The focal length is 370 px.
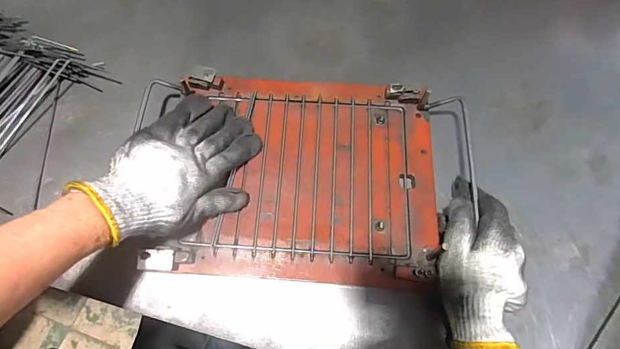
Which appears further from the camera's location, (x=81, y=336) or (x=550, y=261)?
(x=81, y=336)

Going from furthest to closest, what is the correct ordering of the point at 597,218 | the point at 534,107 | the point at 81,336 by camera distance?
the point at 81,336 → the point at 534,107 → the point at 597,218

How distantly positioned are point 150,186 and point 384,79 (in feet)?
1.080

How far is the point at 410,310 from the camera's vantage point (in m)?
0.374

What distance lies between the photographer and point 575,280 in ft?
1.296

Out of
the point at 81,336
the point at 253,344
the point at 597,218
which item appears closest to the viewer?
the point at 253,344

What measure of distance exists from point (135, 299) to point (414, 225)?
0.303 metres

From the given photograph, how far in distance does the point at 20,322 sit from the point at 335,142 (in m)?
1.085

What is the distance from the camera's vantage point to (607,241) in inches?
16.18

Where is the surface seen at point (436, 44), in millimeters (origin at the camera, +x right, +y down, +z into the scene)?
(173, -178, 527)

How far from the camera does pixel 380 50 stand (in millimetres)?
526

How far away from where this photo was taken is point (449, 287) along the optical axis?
34.3cm

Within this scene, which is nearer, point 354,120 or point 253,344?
point 253,344

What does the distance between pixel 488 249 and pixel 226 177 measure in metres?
0.271

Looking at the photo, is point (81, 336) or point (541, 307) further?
point (81, 336)

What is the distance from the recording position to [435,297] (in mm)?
376

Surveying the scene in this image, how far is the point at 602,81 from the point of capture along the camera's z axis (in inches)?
20.17

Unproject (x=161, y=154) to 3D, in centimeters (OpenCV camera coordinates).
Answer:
(-13.9, -1.9, 34.5)

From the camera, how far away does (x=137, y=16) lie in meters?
0.531

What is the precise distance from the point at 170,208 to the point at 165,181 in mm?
26

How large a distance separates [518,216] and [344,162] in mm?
200

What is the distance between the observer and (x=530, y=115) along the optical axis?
47.8cm

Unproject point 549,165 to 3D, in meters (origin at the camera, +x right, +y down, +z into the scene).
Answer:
(0.277, -0.010, 0.446)
